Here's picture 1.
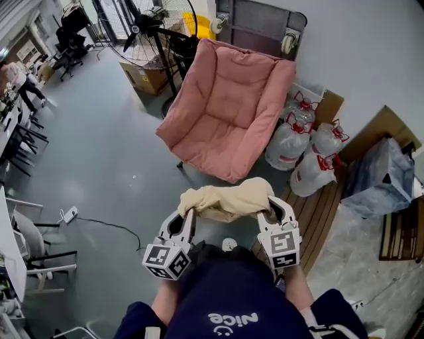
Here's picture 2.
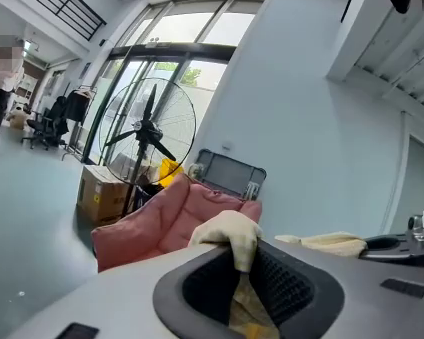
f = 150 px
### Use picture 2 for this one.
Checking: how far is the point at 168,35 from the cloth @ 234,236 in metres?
About 3.85 meters

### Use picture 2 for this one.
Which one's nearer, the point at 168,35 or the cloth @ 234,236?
The cloth @ 234,236

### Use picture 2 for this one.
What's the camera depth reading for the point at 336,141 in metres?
About 1.22 meters

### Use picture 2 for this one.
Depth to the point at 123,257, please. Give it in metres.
About 0.62 meters

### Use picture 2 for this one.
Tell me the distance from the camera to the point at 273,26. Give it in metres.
About 1.53 meters

